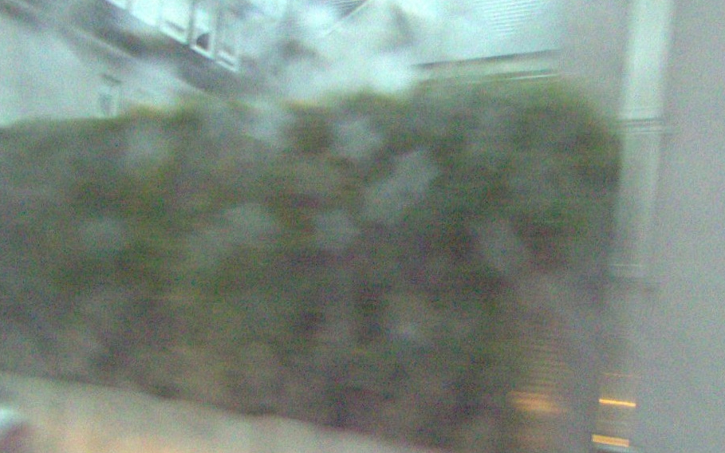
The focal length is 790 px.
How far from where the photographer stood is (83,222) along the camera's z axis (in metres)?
5.78

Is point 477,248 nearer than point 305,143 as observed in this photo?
Yes

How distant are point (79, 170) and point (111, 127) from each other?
0.40m

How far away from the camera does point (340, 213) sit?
15.5ft

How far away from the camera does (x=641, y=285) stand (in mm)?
5031

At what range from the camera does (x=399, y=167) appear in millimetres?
4576

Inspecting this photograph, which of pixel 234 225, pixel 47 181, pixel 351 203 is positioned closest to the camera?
pixel 351 203

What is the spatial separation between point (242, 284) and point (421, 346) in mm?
1286

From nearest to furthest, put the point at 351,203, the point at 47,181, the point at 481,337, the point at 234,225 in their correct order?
the point at 481,337 < the point at 351,203 < the point at 234,225 < the point at 47,181

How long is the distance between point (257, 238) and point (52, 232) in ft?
6.43

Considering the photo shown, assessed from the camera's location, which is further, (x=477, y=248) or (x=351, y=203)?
(x=351, y=203)

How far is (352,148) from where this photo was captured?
4.76 metres

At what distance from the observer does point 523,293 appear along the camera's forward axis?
428 cm

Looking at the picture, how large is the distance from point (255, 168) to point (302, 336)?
3.51ft

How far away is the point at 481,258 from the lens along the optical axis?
4.30 metres

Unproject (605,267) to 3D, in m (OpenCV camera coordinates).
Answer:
(1.57, 0.26, 5.21)

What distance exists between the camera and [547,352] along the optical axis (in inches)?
186

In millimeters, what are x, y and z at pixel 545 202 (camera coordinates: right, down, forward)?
(971, -117, 4318)

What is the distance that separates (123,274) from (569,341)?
310 centimetres

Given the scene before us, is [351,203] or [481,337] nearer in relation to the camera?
[481,337]

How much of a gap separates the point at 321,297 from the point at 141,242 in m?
1.51

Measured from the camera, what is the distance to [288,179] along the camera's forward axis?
4926 millimetres

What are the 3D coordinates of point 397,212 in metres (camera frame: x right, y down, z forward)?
(0.20, -0.07, 4.55)
